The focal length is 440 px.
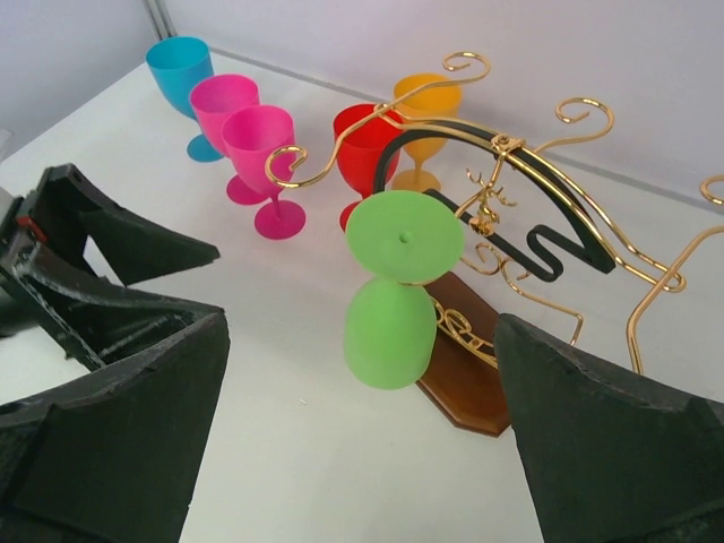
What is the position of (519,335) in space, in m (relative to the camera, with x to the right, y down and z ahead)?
(0.044, 0.018, 0.126)

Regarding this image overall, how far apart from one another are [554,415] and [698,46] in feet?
2.14

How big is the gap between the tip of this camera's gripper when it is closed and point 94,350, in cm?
20.1

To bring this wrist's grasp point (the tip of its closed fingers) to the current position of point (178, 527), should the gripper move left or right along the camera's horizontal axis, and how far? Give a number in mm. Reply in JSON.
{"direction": "left", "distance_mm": 45}

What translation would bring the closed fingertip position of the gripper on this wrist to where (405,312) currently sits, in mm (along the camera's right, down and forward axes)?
(32, 14, 183)

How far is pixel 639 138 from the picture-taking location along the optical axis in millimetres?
658

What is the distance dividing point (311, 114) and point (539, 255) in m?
0.57

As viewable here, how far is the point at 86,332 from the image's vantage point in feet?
0.85

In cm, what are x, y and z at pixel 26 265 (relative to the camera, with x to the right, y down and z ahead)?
(-17.3, -0.3, 22.3)

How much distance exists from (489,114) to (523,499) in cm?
58.5

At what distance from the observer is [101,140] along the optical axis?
0.74 m

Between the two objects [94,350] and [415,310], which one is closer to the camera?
[94,350]

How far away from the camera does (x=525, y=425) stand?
12.2cm

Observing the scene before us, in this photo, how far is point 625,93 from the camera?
62.0 cm

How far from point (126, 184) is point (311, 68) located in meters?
0.41

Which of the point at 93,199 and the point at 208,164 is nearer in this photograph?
the point at 93,199

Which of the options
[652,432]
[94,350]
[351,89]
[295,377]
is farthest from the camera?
[351,89]

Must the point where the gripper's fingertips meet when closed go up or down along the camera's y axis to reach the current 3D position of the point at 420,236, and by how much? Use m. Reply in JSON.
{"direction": "up", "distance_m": 0.039}

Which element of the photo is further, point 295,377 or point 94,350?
point 295,377

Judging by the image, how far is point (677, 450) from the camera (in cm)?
6.4

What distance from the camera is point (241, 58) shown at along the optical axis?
90.3cm

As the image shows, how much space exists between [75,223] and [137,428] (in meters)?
0.27

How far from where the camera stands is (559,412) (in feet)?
0.33

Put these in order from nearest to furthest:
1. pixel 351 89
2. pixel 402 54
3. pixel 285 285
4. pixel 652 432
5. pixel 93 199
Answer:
pixel 652 432, pixel 93 199, pixel 285 285, pixel 402 54, pixel 351 89

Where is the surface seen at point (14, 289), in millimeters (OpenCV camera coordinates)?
(-183, 9, 228)

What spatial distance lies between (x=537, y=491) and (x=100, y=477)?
0.10m

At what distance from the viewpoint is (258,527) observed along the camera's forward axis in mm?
426
